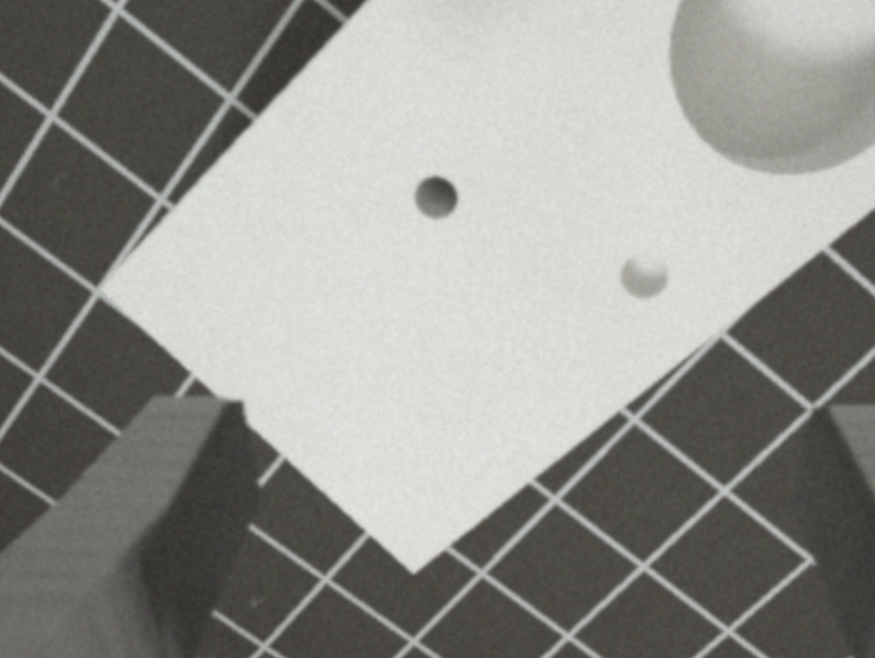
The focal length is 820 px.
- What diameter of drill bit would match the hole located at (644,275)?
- 0.008 m
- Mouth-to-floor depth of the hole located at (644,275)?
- 0.003 m
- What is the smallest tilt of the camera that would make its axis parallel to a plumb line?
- 23°
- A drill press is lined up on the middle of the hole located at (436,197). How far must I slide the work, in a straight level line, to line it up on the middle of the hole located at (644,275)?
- 0.036 m
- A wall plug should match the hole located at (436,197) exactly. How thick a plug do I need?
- 0.007 m
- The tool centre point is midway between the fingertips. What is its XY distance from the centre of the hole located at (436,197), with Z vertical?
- 0.025 m
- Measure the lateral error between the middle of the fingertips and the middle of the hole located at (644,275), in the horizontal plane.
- 0.018 m
